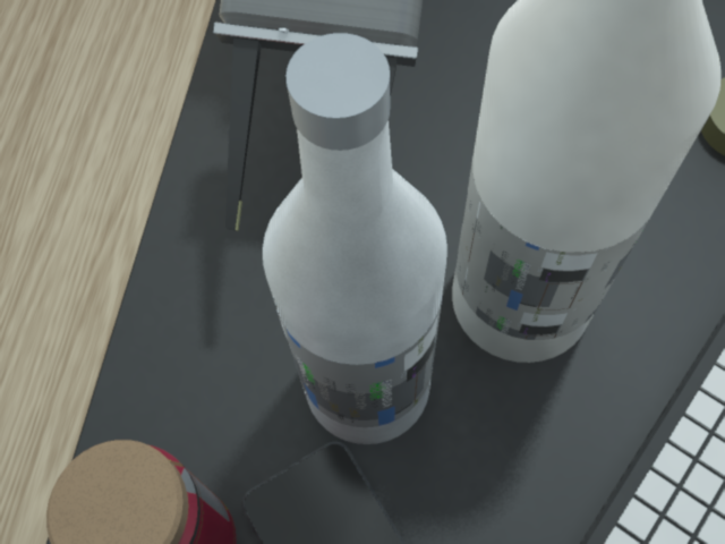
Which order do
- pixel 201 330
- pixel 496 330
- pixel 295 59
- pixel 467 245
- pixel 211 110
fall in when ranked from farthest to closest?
1. pixel 211 110
2. pixel 201 330
3. pixel 496 330
4. pixel 467 245
5. pixel 295 59

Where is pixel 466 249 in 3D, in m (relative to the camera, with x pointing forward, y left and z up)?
(0.456, -0.055, 0.012)

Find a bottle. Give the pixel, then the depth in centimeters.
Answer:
[355,251], 30.7 centimeters

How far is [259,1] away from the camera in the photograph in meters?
0.446

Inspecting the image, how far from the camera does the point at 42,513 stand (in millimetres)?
1214

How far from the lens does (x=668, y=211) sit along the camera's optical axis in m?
0.562

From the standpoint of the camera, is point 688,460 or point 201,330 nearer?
point 688,460

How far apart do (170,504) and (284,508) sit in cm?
12.8

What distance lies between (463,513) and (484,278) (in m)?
0.140

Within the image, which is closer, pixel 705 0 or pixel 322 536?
pixel 322 536

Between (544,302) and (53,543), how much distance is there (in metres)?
0.255

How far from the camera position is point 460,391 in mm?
517

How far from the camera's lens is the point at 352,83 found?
246mm

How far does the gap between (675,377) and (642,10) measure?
0.298m

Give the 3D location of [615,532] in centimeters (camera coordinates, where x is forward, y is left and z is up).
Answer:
(46.4, -13.7, -14.1)

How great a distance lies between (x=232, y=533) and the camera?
470mm

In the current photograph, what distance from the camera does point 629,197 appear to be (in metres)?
0.340

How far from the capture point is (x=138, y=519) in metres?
0.364
